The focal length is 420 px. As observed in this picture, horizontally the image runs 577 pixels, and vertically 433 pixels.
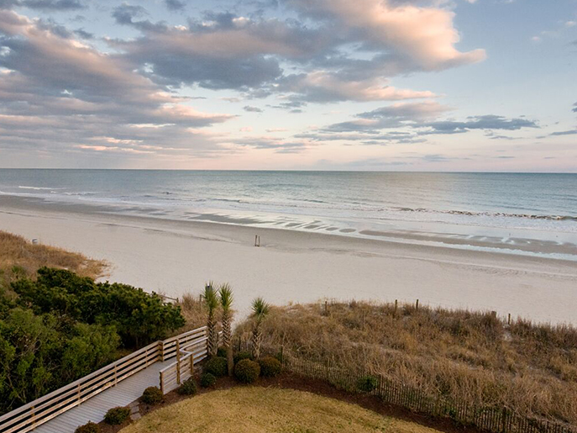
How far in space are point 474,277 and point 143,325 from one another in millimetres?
24291

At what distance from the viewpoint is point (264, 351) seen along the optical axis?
18.4m

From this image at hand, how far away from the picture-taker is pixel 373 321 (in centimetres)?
2264

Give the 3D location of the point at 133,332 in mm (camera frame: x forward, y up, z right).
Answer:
(18556, -5017, -6666)

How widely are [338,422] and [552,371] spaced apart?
34.9 ft

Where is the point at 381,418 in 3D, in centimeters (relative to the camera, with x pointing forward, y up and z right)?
(1414, -667, 310)

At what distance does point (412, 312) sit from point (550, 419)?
10248 mm

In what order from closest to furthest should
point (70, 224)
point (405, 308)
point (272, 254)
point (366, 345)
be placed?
1. point (366, 345)
2. point (405, 308)
3. point (272, 254)
4. point (70, 224)

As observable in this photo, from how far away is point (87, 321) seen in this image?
18704mm

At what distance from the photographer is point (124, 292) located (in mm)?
18748

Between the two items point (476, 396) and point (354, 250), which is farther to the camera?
point (354, 250)

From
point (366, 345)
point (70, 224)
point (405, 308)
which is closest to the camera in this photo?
point (366, 345)

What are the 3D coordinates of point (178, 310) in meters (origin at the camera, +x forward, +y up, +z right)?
(19.08, -4.21, -4.90)

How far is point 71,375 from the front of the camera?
15.4m

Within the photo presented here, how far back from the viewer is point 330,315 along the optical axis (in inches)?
933

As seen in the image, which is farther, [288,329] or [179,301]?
[179,301]

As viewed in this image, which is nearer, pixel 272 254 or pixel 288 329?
pixel 288 329

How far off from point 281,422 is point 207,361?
505 cm

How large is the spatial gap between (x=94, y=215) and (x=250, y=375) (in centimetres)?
5812

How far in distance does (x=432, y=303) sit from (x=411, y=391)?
12600mm

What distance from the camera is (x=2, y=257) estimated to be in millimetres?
33831

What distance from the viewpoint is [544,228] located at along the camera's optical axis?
57.3 m

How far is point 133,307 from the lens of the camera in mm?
18513
